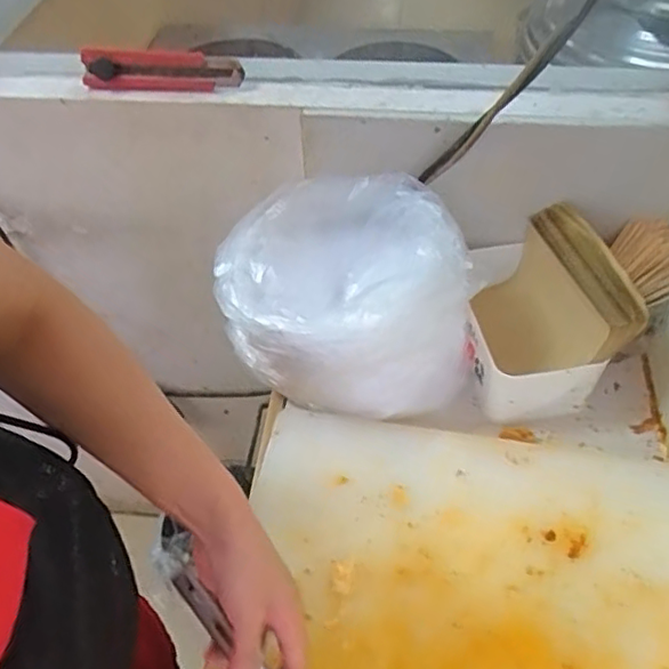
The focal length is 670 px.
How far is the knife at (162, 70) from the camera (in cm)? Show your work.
Edges: (85, 68), (244, 73)
Physical span parallel to the image plane ~ 16.5 cm
Span in the image = sqrt((244 - 85)**2 + (73 - 68)**2) = 159 px
Distance = focal length * physical span / span in the image = 670 * 16.5 / 159 = 69.5 cm
